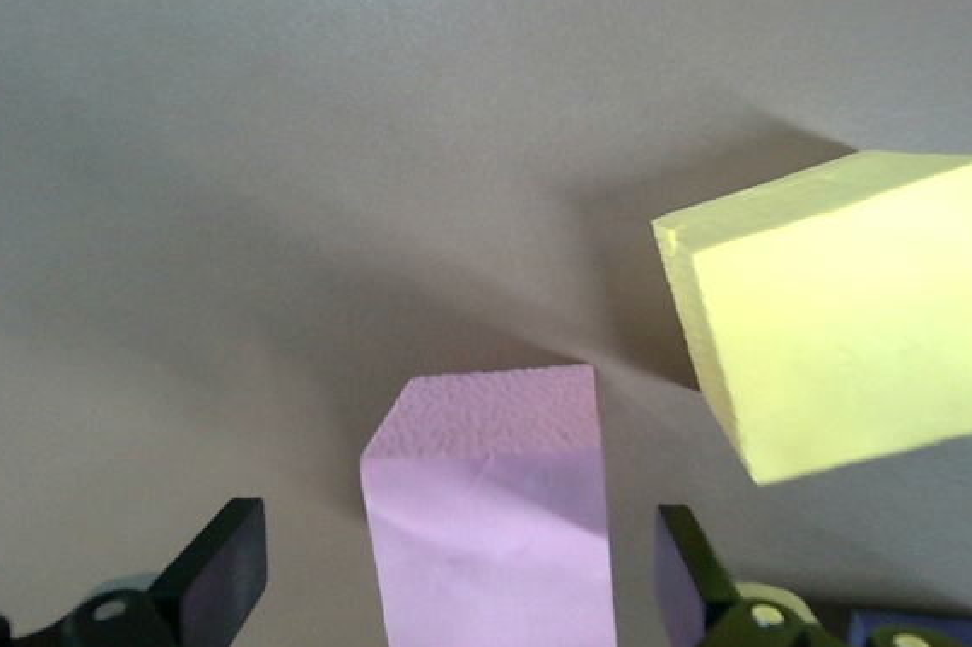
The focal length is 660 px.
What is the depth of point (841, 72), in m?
0.186
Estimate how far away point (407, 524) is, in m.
0.162
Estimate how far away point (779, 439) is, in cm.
15.0
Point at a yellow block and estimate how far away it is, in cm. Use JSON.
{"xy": [844, 289], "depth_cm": 14.1}
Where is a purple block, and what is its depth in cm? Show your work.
Location: (484, 461)
Opposite edges: (371, 534), (605, 516)
Size in the image = √((605 − 371)² + (534 − 516)²) = 235 px
Actual size ≈ 5.7 cm
Distance from the camera = focal length × actual size ÷ size in the image = 660 × 5.7 ÷ 235 = 16.0 cm
